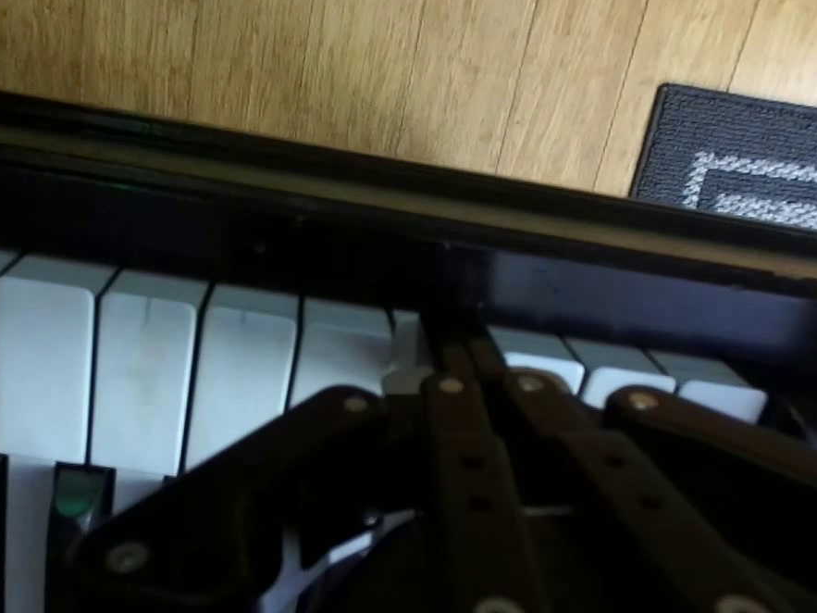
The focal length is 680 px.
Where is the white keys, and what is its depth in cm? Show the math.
Pixel: (146, 373)
Endpoints: (95, 385), (187, 399)
Apparent size = sqrt((187 - 95)^2 + (399 - 385)^2) = 93 px
Real size: about 2.2 cm
Depth = focal length * real size / apparent size = 680 * 2.2 / 93 = 16.1 cm
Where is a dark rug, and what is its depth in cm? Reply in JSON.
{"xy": [789, 151], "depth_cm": 89.0}
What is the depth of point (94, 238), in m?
0.17
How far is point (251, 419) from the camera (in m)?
0.17
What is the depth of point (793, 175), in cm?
90.0
